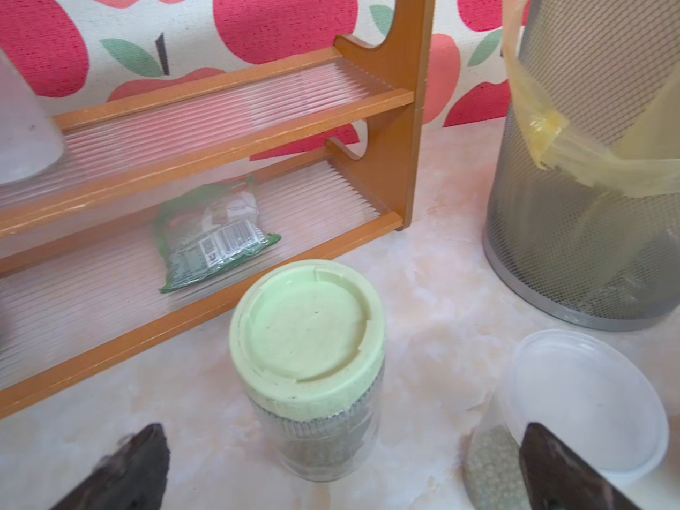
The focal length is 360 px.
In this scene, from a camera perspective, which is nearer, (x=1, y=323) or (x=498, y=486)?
(x=498, y=486)

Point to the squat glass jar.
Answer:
(311, 356)

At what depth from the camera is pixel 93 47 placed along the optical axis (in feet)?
1.36

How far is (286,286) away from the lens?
0.673 ft

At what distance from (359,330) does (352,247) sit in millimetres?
210

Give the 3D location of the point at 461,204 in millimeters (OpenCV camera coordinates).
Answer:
(154, -61, 452)

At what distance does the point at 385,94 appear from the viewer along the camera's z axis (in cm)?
31.0

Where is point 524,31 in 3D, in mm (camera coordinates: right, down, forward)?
(124, -140, 232)

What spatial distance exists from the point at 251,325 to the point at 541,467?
136 millimetres

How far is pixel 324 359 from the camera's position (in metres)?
0.17

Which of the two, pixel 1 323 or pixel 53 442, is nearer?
pixel 53 442

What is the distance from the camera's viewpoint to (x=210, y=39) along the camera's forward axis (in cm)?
44.0

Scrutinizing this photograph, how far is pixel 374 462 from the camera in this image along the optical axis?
26.5 cm

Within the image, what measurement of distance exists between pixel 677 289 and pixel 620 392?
0.649 feet

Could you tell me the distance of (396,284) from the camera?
371mm

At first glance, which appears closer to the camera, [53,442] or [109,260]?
[53,442]

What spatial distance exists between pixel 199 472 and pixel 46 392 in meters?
0.14

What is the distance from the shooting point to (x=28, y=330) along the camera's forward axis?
0.34m
